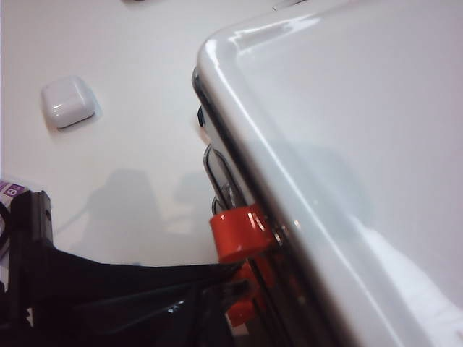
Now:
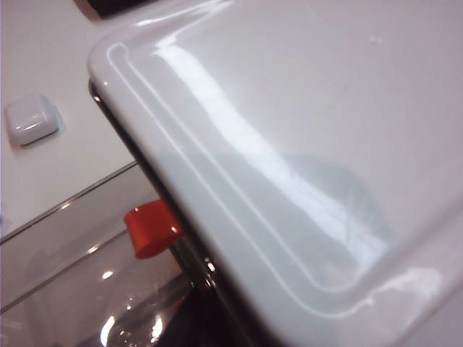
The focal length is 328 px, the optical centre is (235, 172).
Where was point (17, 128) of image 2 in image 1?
[55, 110]
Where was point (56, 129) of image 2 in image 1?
[93, 113]
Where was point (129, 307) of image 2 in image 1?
hidden
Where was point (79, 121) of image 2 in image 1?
[116, 106]
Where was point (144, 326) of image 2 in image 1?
hidden
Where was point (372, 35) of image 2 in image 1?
out of view
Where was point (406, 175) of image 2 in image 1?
out of view
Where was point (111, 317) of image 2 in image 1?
hidden
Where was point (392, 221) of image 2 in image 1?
out of view
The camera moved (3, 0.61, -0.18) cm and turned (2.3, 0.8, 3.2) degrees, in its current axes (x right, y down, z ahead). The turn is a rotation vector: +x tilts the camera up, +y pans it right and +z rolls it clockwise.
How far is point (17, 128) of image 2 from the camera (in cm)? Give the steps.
In image 1: (55, 110)
Lens distortion: small
Without the rotation = (55, 110) rotated by (-2.3, -0.8, -3.2) degrees = (47, 133)
Disparity in x = 47 - 17 = 30 px
Pixels from centre = 47 - 235 = -188 px
Depth = (focal length * move right - pixels from centre * move ahead) / disparity = (328 * 3 - (-188) * (-0.18)) / 30 = (984 - 33.84) / 30 = 950.16 / 30 = 31.7 cm
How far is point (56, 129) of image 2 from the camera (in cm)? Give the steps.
In image 1: (93, 113)
Lens distortion: small
Without the rotation = (93, 113) rotated by (-2.3, -0.8, -3.2) degrees = (86, 134)
Disparity in x = 86 - 56 = 30 px
Pixels from centre = 86 - 235 = -149 px
Depth = (focal length * move right - pixels from centre * move ahead) / disparity = (328 * 3 - (-149) * (-0.18)) / 30 = (984 - 26.82) / 30 = 957.18 / 30 = 31.9 cm
